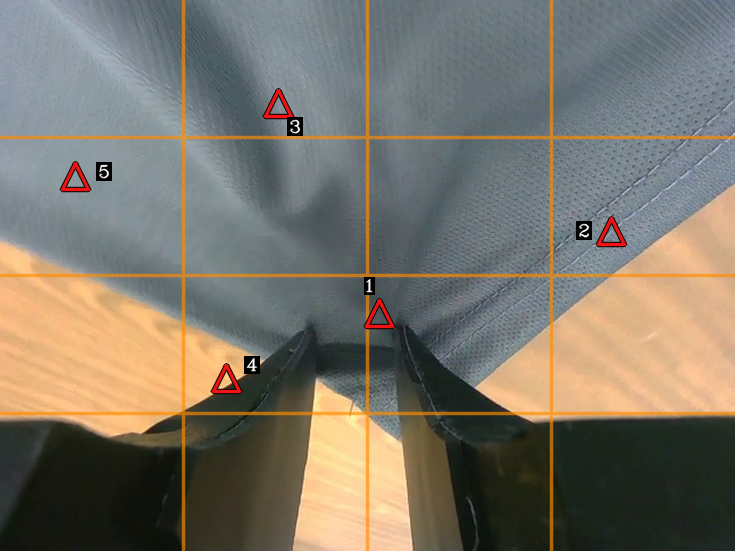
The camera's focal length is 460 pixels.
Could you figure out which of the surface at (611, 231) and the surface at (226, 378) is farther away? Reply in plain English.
My answer is the surface at (226, 378).

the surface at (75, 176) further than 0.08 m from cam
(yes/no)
yes

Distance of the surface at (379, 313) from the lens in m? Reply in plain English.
I'd say 0.145 m.

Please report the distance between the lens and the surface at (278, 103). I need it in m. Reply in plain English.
0.103 m from the camera.

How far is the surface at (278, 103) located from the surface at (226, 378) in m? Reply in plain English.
Around 0.111 m.

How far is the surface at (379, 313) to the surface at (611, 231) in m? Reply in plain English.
That's roughly 0.070 m.

